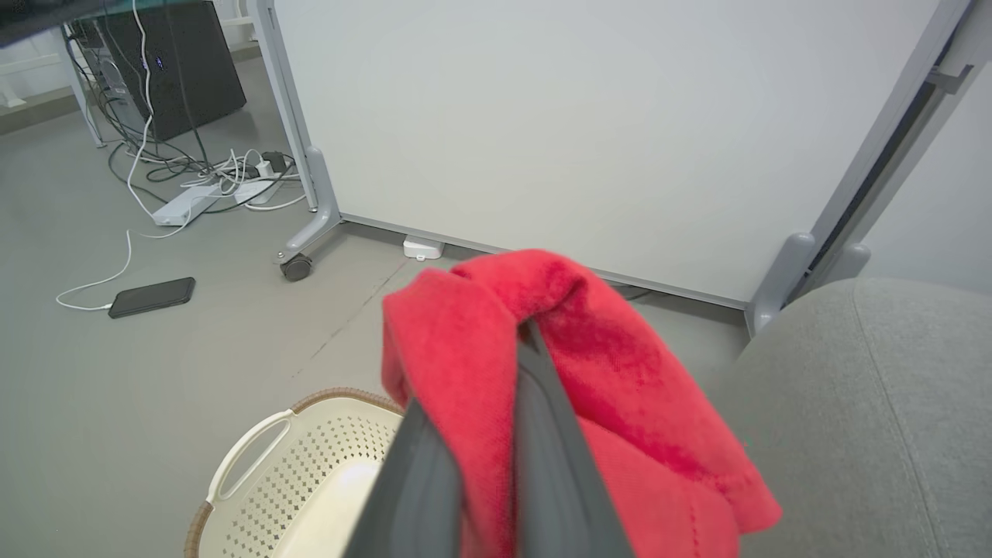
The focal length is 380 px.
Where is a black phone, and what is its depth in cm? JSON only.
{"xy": [150, 297], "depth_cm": 81.4}
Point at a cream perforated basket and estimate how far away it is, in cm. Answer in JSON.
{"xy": [264, 480], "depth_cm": 42.6}
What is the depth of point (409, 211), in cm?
86.1
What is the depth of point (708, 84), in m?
0.516
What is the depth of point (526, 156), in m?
0.680
